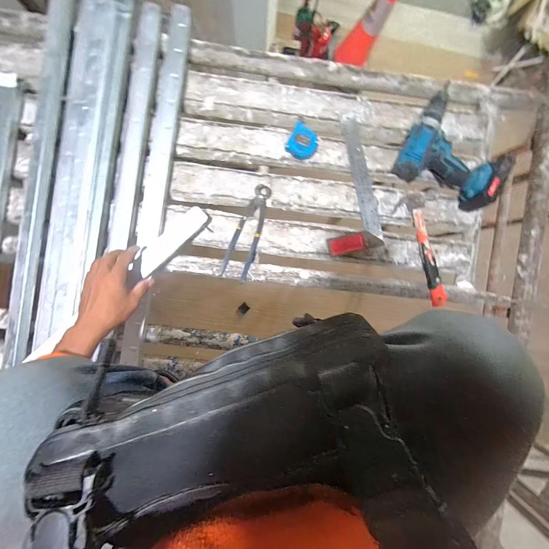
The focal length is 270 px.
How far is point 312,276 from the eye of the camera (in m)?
0.59

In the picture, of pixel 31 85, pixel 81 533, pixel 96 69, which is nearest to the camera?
pixel 81 533

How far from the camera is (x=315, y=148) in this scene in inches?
22.66

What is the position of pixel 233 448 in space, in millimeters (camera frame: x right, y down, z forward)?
(-26, 111, 170)

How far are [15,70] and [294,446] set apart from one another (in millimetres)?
853

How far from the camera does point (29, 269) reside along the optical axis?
541mm

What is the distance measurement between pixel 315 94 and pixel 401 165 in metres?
0.25

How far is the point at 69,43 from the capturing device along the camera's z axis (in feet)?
1.73

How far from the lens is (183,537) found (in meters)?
0.20

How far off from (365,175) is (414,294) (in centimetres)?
29.0

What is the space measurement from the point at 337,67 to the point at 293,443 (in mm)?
704

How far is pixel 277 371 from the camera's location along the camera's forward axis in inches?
6.82

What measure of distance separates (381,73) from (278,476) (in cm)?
74.4

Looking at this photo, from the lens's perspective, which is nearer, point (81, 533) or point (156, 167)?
point (81, 533)

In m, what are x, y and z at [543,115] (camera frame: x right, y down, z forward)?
(0.630, -0.372, 0.622)

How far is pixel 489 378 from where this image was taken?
0.20 metres

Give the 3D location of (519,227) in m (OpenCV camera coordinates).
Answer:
(0.617, -0.119, 0.670)

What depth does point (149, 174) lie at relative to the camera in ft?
1.81

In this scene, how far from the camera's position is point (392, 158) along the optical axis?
0.60 m

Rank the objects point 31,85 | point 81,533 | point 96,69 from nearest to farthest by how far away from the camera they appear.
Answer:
point 81,533
point 96,69
point 31,85

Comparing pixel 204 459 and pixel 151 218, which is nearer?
pixel 204 459

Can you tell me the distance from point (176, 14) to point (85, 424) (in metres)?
0.72

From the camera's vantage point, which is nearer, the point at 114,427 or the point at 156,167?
the point at 114,427
